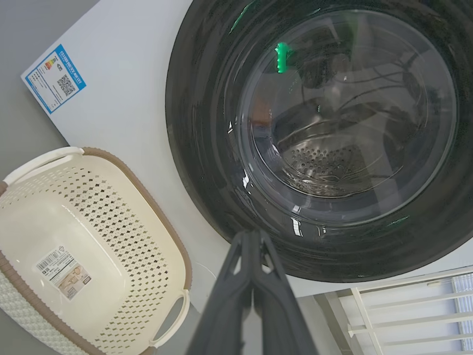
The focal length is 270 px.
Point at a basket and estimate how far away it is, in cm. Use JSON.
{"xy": [74, 255], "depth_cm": 45.3}
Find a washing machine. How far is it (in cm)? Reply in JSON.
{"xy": [348, 124], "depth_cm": 38.5}
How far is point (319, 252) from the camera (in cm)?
43.7
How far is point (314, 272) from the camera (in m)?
0.448
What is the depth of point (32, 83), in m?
0.440
